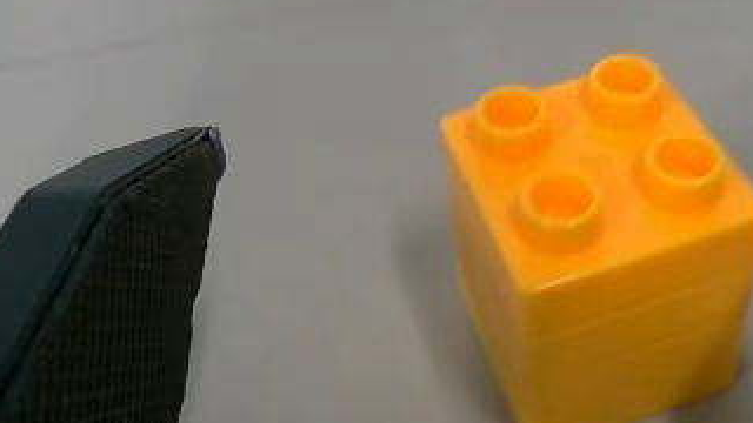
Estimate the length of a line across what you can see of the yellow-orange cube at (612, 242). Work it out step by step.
True size ≈ 4.7 cm
Endpoints: (554, 85), (673, 407)
Size in the image = √((673 - 554)² + (407 - 85)²) = 343 px
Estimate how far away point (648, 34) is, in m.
0.196
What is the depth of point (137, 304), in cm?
7.6
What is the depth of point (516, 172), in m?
0.118
